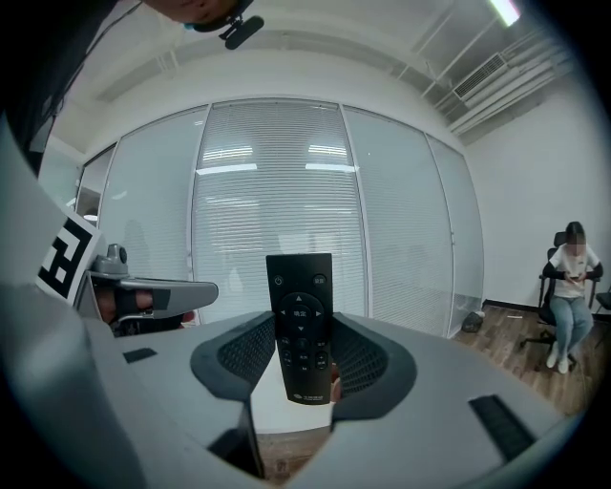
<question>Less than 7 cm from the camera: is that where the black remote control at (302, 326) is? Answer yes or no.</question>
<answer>No.</answer>
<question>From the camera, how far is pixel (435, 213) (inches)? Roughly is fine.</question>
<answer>Close to 39 in.</answer>
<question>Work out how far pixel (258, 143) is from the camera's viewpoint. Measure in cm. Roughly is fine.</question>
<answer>82 cm, roughly.</answer>
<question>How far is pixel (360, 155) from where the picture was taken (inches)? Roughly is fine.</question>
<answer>Roughly 36 in from the viewpoint.</answer>
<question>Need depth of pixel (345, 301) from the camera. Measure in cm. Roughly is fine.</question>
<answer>Around 84 cm.</answer>
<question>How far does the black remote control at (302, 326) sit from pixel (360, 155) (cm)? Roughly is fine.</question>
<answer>The distance is about 115 cm.</answer>
